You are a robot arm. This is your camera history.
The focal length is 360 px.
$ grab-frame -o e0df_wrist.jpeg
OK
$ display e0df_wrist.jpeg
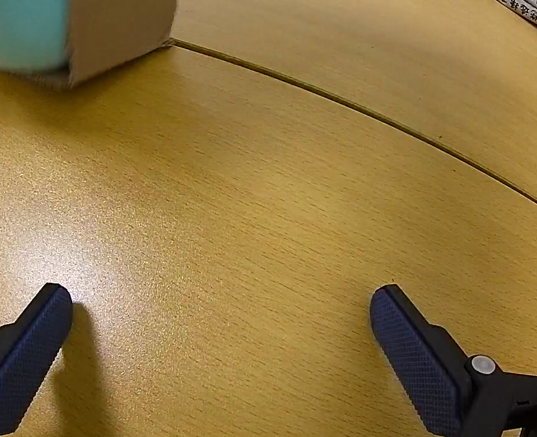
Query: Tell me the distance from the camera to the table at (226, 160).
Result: The depth is 152 millimeters.
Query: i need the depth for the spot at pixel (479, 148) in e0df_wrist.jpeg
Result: The camera is 176 millimeters from the spot at pixel (479, 148) in e0df_wrist.jpeg.
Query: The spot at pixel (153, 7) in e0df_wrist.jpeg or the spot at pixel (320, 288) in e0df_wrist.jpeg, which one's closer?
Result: The spot at pixel (320, 288) in e0df_wrist.jpeg, by the look of it.
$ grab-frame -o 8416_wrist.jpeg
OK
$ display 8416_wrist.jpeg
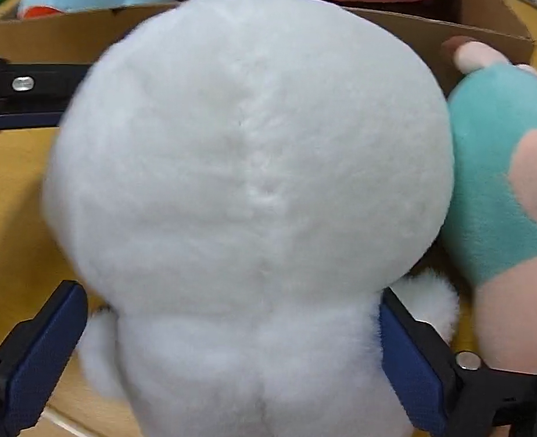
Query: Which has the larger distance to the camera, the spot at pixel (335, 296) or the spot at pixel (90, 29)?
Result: The spot at pixel (90, 29), by depth.
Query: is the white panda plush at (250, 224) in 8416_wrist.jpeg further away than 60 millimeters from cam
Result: Yes
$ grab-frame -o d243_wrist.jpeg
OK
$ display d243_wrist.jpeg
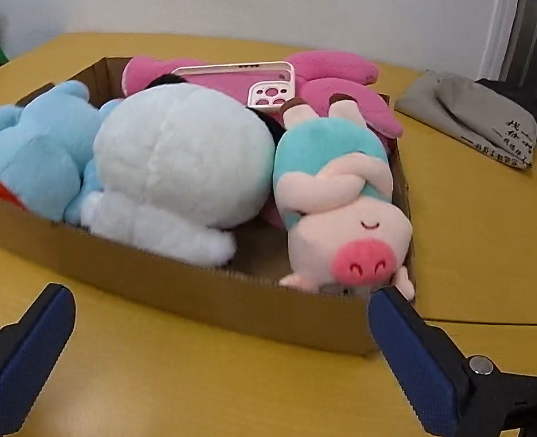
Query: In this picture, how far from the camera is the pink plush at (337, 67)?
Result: 406 millimeters, roughly.
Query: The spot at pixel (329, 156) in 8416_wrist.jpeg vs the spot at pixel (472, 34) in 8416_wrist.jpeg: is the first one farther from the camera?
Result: No
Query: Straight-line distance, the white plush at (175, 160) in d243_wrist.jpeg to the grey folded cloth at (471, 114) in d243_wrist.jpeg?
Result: The distance is about 600 millimeters.
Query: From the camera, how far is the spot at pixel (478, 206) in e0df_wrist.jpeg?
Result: 155 millimeters or so.
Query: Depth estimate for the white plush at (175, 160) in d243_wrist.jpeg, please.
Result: About 259 millimeters.
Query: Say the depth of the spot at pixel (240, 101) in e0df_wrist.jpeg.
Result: I'd estimate 173 millimeters.
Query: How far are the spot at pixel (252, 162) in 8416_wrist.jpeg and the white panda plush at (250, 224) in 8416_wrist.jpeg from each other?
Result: Straight line: 17 millimeters.
